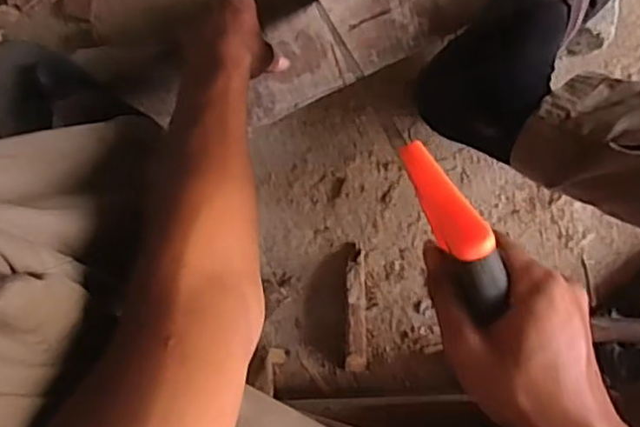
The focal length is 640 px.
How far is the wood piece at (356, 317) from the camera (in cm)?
71.5
